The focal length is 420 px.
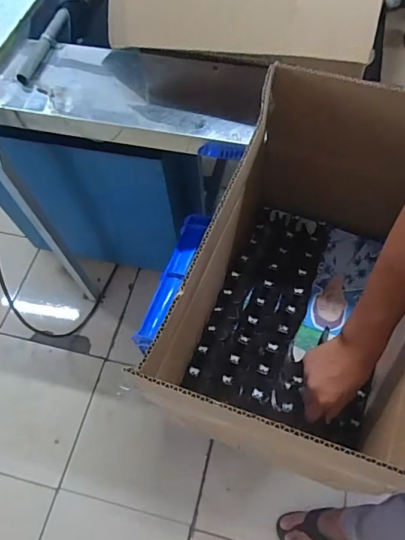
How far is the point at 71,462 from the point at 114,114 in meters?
0.944

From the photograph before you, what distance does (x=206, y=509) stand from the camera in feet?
3.714

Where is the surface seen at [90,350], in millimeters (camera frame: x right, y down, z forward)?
(-367, 267, 1368)

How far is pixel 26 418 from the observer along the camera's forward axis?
1.276 meters

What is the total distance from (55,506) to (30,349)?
1.594 ft

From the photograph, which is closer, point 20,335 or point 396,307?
point 396,307

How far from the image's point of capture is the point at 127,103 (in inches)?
30.58

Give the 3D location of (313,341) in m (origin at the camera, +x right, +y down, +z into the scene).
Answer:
(0.185, 0.120, 0.689)

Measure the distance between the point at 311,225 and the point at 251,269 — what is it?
161 millimetres

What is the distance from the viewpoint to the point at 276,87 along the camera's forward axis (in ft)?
1.894

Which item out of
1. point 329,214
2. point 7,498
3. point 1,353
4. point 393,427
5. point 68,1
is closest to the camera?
point 393,427

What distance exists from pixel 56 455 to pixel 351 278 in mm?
986

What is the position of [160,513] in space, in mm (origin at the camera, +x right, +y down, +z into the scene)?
(-114, 674, 1133)

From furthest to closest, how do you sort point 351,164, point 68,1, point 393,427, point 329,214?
1. point 68,1
2. point 329,214
3. point 351,164
4. point 393,427

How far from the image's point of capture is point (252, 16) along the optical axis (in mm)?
626

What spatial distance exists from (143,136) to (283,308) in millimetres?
393

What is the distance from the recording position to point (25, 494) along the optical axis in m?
1.173

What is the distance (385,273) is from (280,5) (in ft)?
1.437

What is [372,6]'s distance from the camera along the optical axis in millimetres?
600

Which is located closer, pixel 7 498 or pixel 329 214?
pixel 329 214

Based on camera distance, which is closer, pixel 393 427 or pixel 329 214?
pixel 393 427

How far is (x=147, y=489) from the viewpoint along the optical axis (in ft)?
3.785

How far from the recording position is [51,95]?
2.571 feet
